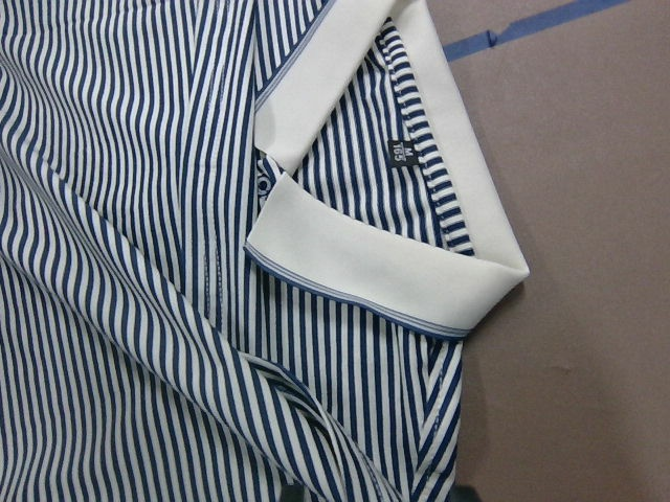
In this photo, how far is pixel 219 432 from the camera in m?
0.23

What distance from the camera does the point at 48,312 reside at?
0.877 feet

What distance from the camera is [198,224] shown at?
25.5 centimetres

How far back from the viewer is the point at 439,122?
0.785ft

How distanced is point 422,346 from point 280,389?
0.07 m

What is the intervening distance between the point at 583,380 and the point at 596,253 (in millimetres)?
55

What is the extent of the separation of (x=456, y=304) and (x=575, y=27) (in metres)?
0.15

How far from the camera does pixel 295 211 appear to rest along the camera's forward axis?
0.24 m

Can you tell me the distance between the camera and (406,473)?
0.21 m

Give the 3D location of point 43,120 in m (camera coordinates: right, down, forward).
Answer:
(-0.182, -0.080, 0.299)

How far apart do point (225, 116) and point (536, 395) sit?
0.21 meters

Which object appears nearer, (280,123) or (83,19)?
(280,123)

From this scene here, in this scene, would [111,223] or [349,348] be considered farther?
[111,223]

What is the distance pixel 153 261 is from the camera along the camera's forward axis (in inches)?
10.29

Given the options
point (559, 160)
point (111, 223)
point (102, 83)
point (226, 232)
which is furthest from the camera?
point (102, 83)

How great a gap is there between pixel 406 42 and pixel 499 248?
0.396 ft

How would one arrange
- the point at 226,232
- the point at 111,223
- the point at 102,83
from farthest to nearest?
1. the point at 102,83
2. the point at 111,223
3. the point at 226,232

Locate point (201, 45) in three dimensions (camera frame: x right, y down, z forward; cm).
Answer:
(-7.9, -11.9, 28.3)

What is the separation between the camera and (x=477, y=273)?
0.695 feet

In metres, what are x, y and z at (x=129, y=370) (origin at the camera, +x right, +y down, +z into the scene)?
(-0.106, 0.062, 0.248)

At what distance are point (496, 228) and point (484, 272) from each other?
0.02m

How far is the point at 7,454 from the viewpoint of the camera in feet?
0.84
